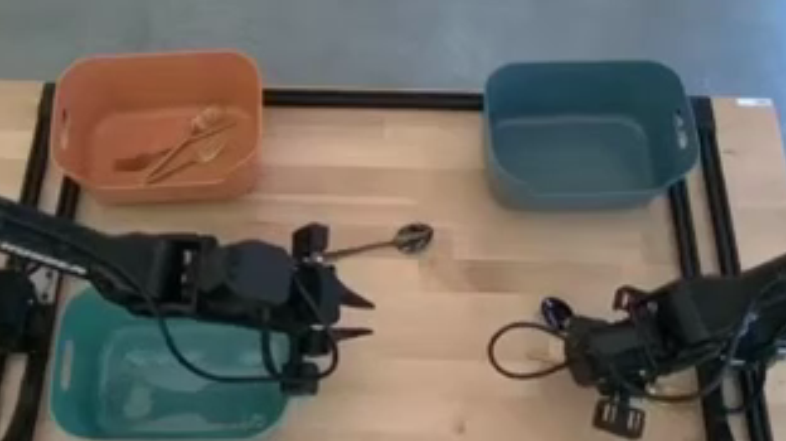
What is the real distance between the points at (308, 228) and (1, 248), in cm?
30.3
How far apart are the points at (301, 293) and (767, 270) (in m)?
0.444
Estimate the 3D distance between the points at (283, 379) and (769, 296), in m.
0.481
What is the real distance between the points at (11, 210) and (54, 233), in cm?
4.1
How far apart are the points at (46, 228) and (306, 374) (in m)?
0.287
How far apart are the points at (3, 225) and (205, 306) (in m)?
0.200
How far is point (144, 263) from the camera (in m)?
0.757
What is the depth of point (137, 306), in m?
0.757
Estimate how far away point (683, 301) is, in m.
0.794
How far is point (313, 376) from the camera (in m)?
0.819
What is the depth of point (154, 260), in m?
0.763
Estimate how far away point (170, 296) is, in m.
0.761
